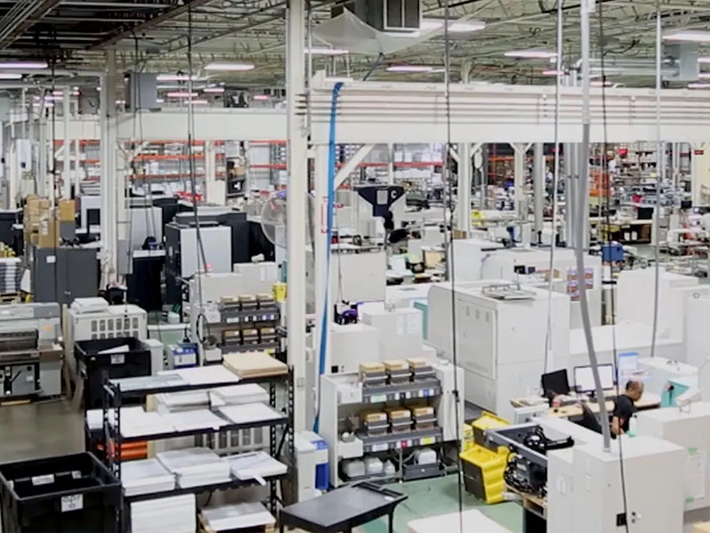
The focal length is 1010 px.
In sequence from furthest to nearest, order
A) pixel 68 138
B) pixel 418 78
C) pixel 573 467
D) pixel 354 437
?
pixel 418 78 → pixel 68 138 → pixel 354 437 → pixel 573 467

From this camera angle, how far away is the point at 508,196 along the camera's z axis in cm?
3225

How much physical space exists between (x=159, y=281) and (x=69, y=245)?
90.2 inches

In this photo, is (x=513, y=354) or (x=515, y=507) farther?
(x=513, y=354)

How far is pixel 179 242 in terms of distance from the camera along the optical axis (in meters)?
14.8

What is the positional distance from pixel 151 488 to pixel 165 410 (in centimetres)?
69

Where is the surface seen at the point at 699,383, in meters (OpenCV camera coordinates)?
(2.81, 0.95, 8.22)

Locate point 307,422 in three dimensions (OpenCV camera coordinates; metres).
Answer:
(-0.44, 1.45, 9.34)

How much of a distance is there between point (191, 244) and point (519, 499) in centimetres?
857

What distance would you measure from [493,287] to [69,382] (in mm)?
5211

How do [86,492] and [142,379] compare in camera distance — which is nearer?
[86,492]

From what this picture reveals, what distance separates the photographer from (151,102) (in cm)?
1486

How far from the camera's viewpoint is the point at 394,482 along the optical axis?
29.6 ft

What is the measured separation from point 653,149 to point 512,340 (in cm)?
2479

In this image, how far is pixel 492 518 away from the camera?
26.9 feet

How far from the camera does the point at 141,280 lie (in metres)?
16.7

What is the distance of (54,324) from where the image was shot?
12.2 m

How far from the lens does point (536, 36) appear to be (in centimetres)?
1716

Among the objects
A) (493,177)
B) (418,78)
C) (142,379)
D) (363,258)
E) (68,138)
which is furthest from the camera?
(493,177)

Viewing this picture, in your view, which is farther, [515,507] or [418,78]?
[418,78]

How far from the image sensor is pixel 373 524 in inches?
316

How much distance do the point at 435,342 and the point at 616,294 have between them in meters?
2.70

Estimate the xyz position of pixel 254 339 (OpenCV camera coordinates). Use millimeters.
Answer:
(-1217, 880, 12156)
